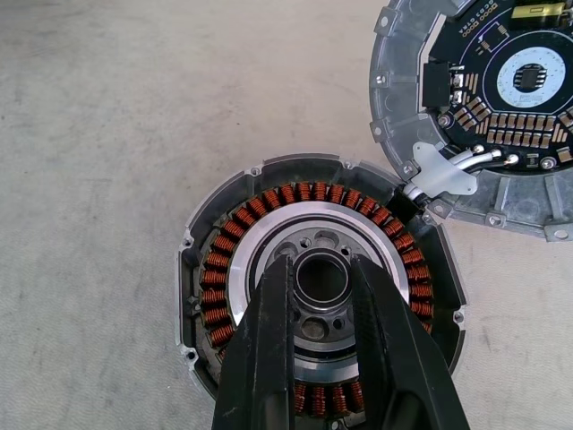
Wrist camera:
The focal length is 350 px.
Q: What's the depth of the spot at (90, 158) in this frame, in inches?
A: About 5.6 inches from the camera.
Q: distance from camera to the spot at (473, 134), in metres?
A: Somewhere near 0.101 metres.
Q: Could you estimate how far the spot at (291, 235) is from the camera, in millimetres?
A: Close to 110 millimetres.
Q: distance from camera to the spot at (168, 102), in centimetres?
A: Its depth is about 16.1 centimetres.
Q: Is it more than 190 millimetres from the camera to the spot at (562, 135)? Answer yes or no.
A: no
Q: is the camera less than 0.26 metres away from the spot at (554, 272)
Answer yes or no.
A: yes
